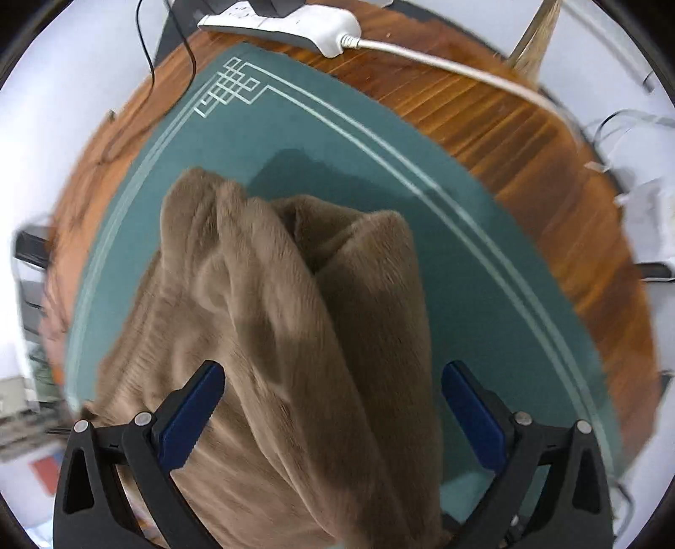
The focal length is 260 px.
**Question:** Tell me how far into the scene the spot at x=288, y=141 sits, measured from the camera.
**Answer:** Approximately 174 mm.

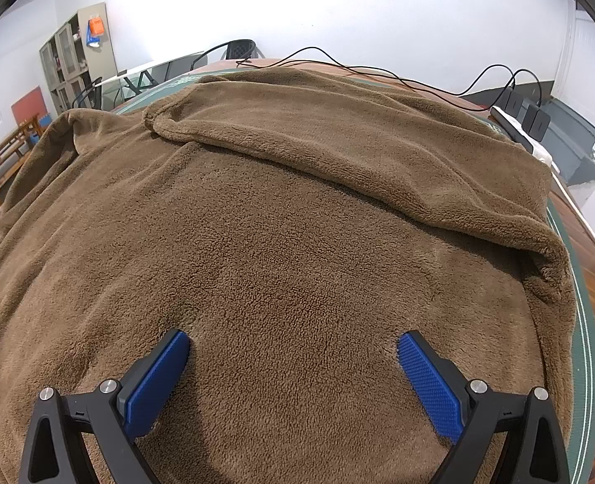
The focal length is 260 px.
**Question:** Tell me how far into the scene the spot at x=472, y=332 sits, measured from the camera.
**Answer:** Approximately 101 mm.

